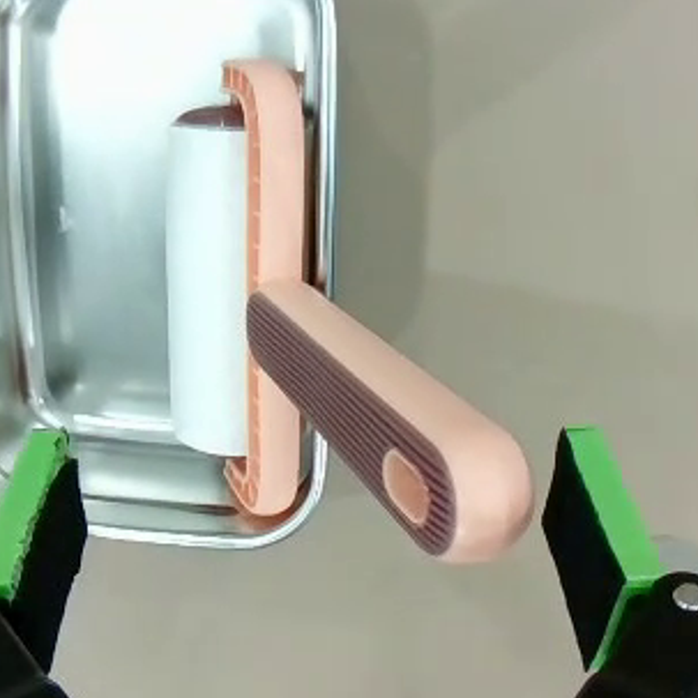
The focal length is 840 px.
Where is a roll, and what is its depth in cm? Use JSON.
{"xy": [206, 137], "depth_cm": 22.7}
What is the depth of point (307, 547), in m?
0.307
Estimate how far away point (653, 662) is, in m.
0.080
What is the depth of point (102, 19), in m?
0.269
